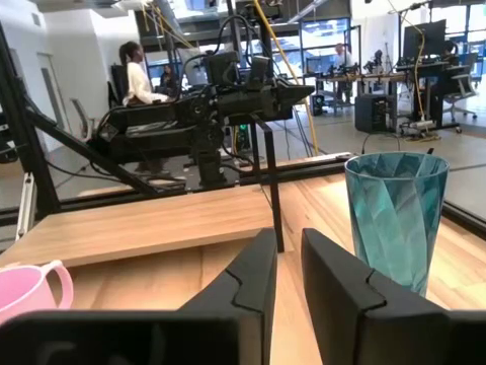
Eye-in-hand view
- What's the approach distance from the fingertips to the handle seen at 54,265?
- 20.4 cm
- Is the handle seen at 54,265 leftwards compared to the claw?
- yep
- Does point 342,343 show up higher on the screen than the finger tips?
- nope
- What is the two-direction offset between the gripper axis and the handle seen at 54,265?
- left 23.5 cm, then down 14.9 cm
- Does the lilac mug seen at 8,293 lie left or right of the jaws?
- left
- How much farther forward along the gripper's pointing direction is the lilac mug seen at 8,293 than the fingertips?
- 17.4 cm
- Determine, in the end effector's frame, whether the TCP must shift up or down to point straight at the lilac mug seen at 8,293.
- down
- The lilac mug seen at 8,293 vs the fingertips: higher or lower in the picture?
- lower
